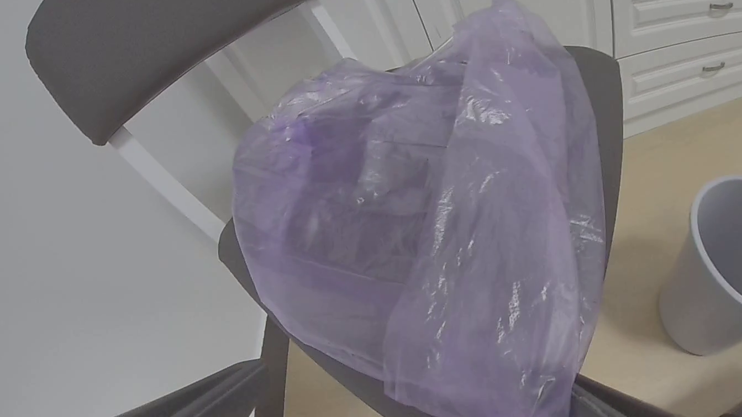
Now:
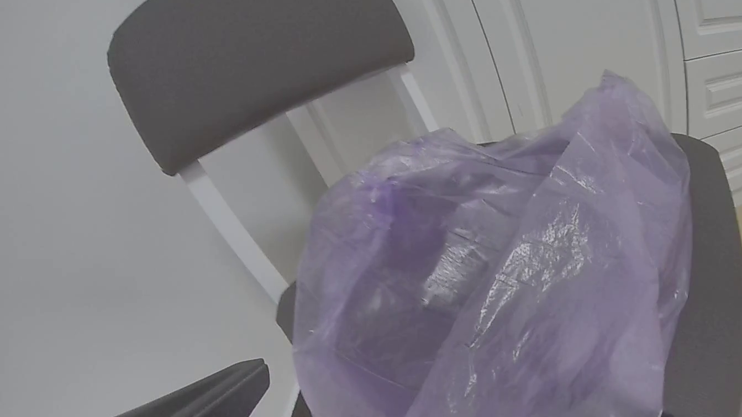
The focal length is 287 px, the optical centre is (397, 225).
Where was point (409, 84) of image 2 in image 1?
[320, 16]
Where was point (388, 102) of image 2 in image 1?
[302, 34]
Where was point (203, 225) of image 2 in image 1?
[141, 186]
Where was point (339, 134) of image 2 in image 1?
[259, 73]
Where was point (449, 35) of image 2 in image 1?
out of view
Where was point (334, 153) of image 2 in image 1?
[257, 92]
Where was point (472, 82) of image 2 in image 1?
[385, 7]
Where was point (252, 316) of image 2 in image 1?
[206, 264]
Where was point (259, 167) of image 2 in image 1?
[187, 118]
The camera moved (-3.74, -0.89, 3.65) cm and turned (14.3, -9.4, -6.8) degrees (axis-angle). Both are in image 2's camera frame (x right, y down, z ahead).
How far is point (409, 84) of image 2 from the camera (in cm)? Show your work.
In image 1: (320, 16)
Lens distortion: too large to triangulate
Estimated depth: about 42.6 cm
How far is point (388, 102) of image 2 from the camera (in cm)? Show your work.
In image 1: (302, 34)
Lens distortion: too large to triangulate
Estimated depth: about 49.0 cm
